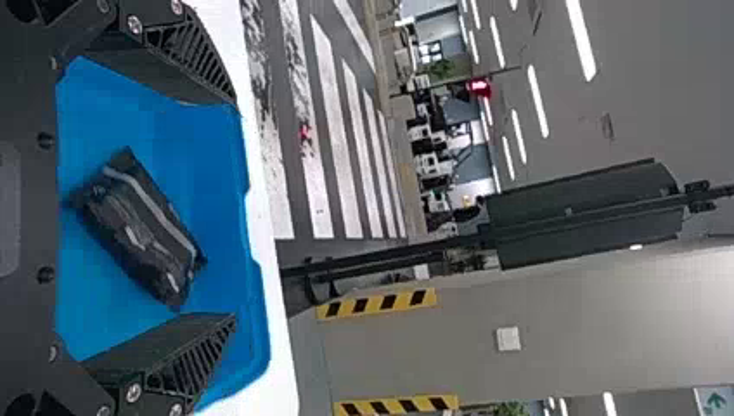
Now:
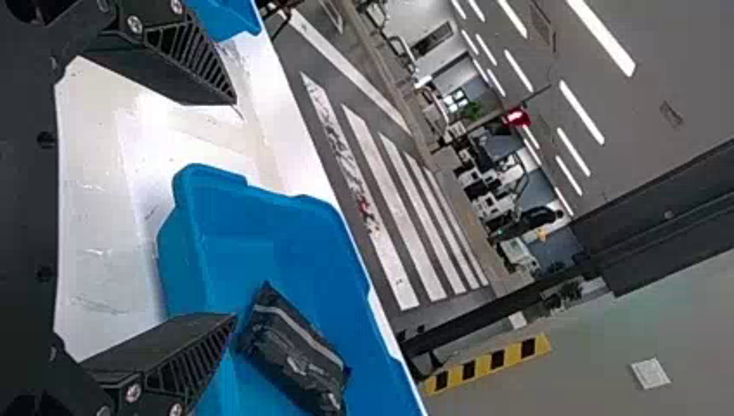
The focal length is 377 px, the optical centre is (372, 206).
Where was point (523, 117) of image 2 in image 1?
[486, 89]
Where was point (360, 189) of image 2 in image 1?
[306, 110]
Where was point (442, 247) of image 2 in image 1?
[372, 190]
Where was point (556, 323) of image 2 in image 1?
[449, 282]
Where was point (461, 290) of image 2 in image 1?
[378, 235]
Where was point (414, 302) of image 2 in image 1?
[329, 234]
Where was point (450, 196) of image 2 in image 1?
[396, 145]
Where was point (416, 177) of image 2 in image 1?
[367, 117]
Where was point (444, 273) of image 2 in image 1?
[367, 215]
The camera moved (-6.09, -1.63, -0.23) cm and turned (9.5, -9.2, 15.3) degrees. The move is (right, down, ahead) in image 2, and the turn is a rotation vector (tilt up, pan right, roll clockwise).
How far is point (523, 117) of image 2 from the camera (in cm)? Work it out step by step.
Same point in image 1: (486, 89)
Lens distortion: small
Without the rotation = (486, 89) rotated by (-9.5, 9.2, -15.3) degrees = (521, 116)
Disparity in x = 521 − 523 = -2 px, too small to triangulate
Estimated depth ≈ 662.1 cm
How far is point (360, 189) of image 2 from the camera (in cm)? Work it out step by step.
Same point in image 1: (306, 110)
Lens distortion: small
Without the rotation = (306, 110) rotated by (-9.5, 9.2, -15.3) degrees = (354, 187)
Disparity in x = 354 − 360 = -6 px, too small to triangulate
Estimated depth ≈ 322.1 cm
